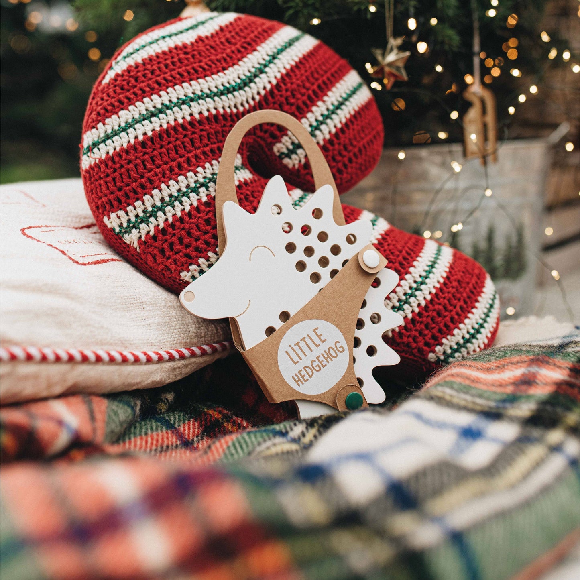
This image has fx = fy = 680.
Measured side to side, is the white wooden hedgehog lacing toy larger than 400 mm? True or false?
false
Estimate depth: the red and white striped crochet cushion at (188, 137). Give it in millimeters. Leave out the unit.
552
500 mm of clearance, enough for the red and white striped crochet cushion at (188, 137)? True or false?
true
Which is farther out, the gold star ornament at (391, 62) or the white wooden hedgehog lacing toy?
gold star ornament
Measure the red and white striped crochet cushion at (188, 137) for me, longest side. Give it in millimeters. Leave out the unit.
392
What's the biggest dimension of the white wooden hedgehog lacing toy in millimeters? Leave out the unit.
239
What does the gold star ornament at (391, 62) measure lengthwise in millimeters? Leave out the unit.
55
